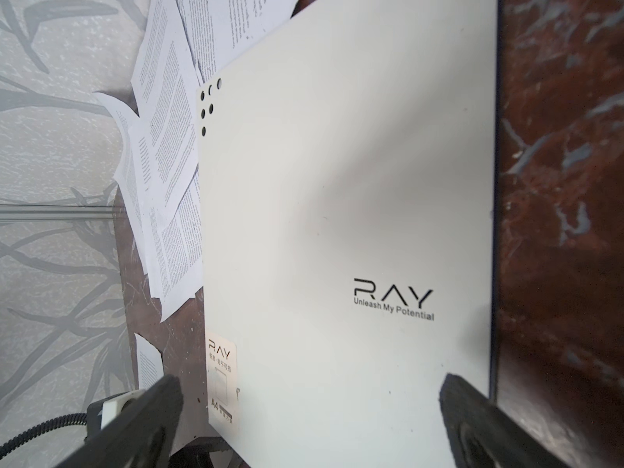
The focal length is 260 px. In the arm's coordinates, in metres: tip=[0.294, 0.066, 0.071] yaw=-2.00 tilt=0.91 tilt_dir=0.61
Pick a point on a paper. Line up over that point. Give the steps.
Paper: at (222, 389)
Going straight down, the gripper lands at: (392, 337)
Gap right in the picture ≈ -0.178 m
Gap up in the picture ≈ -0.101 m
Picture right, in the arm's axes = (cos(yaw), sin(yaw)) = (cos(-2.00), sin(-2.00)) = (-0.416, -0.909)
Picture up, in the arm's axes = (-sin(yaw), cos(yaw)) = (0.909, -0.416)
Move = gap right × picture right + gap up × picture up = -0.178 × (-0.416, -0.909) + (-0.101) × (0.909, -0.416) = (-0.018, 0.204) m
Target = tip + move = (0.294, 0.066) + (-0.018, 0.204) = (0.276, 0.270) m
Length of the move = √((-0.018)² + 0.204²) = 0.205 m
Already lined up (within 0.02 m)? 0.205 ≥ 0.02, so no
